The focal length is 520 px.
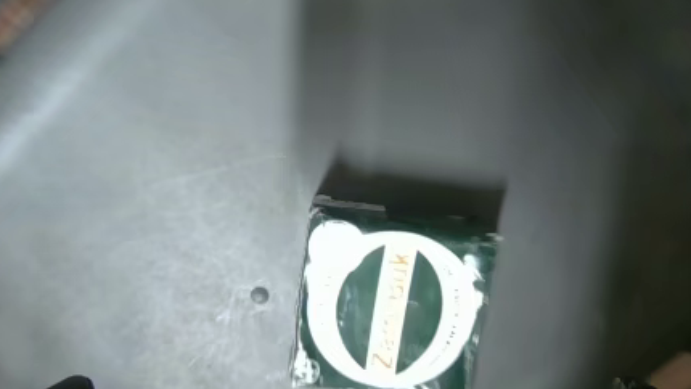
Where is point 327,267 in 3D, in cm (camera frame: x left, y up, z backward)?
(0.6, -2.4, -16.8)

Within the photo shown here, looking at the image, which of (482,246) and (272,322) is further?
(272,322)

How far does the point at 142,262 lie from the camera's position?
193 millimetres

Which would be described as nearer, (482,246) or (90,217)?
(482,246)

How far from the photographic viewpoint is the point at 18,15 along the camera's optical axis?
16.0 cm

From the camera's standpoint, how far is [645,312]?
0.197 meters

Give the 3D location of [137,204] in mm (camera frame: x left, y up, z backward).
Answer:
(75, -4, -189)

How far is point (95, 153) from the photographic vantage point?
18.6 centimetres

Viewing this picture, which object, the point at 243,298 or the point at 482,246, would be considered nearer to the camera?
the point at 482,246

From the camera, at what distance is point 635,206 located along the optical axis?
0.189 metres

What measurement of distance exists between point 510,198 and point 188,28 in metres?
0.126

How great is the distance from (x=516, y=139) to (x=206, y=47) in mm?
112

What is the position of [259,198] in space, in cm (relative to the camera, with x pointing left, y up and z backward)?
(3.1, -0.2, -18.8)

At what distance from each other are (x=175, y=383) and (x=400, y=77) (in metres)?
0.144

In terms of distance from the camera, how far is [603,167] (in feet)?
0.613

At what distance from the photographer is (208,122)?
18.4 centimetres

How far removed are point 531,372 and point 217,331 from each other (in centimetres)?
12.3

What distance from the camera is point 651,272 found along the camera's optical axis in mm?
193

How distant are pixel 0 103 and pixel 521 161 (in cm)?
18.2

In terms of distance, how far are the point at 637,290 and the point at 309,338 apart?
0.411 ft

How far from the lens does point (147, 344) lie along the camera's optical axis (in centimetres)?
19.8
